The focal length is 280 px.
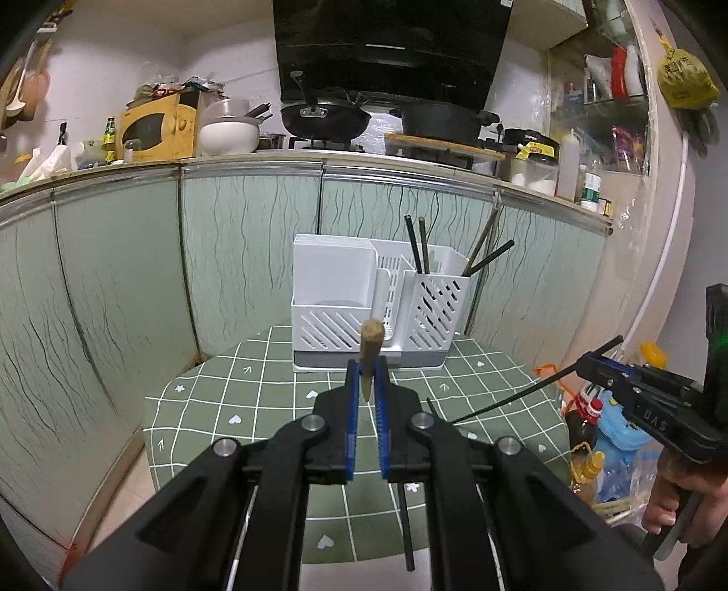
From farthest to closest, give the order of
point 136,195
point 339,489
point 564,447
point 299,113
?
1. point 299,113
2. point 136,195
3. point 564,447
4. point 339,489

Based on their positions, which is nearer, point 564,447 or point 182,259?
point 564,447

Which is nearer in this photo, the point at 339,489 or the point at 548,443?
the point at 339,489

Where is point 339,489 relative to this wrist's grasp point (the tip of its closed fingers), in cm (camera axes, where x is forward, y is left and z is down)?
(10.6, 2.4, 15.6)

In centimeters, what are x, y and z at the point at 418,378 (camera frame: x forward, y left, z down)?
(41.1, -8.4, 11.8)

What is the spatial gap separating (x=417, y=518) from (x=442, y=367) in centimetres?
25.9

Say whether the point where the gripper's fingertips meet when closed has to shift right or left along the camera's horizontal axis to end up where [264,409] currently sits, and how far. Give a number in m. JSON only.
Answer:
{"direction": "left", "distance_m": 0.125}

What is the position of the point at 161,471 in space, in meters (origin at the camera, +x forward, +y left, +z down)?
(0.216, 0.236, 0.199)

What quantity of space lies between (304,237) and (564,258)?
0.735 metres

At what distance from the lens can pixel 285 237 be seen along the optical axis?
2.346 ft

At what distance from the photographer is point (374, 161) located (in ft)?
2.054

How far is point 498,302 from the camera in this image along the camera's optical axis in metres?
0.734

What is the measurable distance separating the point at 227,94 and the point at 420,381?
4.955 ft

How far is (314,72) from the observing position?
872mm

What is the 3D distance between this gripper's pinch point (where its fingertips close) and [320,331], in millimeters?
246

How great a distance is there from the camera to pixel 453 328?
1.320ft

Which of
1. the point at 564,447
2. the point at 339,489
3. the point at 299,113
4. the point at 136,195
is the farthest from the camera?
the point at 299,113

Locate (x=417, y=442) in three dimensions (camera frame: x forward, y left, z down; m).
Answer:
(0.069, -0.015, 0.039)

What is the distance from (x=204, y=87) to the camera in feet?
2.252

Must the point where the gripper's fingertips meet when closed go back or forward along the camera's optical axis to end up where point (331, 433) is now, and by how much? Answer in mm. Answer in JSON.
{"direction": "back", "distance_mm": 58}

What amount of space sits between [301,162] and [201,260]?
0.429 meters

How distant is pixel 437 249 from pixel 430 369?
0.191 meters

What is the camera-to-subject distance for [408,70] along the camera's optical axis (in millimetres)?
828

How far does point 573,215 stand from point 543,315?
0.324 metres

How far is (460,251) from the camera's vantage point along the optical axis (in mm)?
697

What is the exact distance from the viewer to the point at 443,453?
0.196 ft
